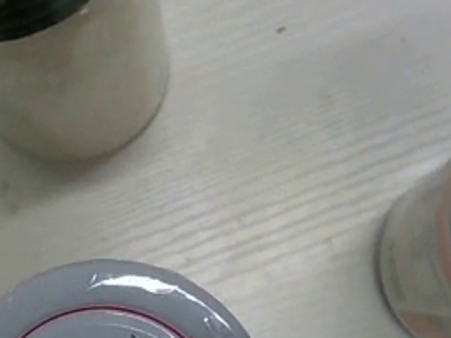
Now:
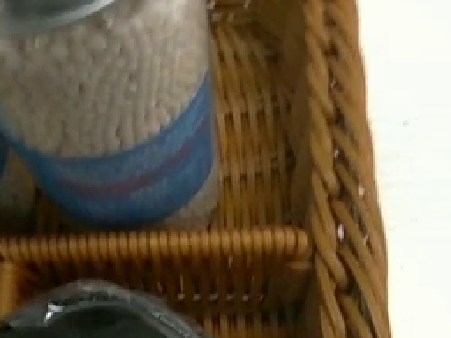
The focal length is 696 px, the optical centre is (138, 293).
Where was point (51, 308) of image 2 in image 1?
out of view
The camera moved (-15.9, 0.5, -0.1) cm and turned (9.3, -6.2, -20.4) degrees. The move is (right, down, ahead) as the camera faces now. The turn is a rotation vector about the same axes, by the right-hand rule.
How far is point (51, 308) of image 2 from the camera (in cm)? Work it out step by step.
In image 1: out of view, so can't triangulate
Depth by eye ≈ 12.1 cm
